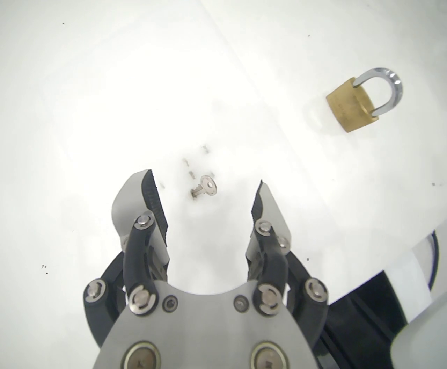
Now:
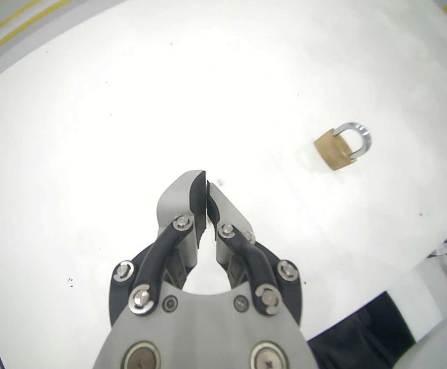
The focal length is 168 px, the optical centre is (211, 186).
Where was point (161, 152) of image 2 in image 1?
[133, 110]
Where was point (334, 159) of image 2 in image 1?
[350, 118]
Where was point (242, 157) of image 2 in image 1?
[236, 115]
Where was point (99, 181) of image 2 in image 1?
[59, 150]
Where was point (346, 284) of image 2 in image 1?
[347, 260]
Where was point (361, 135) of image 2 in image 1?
[392, 83]
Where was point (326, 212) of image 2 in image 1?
[333, 183]
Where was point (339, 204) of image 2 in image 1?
[348, 173]
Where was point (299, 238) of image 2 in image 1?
[300, 212]
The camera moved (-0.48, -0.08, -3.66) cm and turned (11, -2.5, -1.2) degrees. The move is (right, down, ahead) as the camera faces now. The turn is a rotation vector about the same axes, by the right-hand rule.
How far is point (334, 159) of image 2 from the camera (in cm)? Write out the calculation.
Same point in image 1: (350, 118)
Lens distortion: too large to triangulate
Depth ≈ 19.5 cm
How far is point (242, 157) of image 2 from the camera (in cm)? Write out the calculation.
Same point in image 1: (236, 115)
Lens distortion: small
Corrected for the turn = (236, 115) rotated by (-11, 2.5, 1.2) degrees = (243, 151)
Parallax in y = 151 - 157 = -6 px, too small to triangulate
Depth ≈ 21.6 cm
